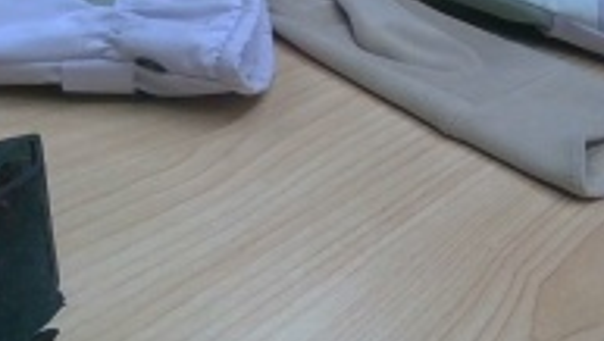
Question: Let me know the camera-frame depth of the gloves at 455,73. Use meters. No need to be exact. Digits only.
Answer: 0.29

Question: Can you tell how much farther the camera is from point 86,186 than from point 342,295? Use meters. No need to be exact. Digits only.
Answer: 0.03

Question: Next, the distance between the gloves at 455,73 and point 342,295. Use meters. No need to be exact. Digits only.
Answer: 0.14

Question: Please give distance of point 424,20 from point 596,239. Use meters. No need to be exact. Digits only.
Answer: 0.15

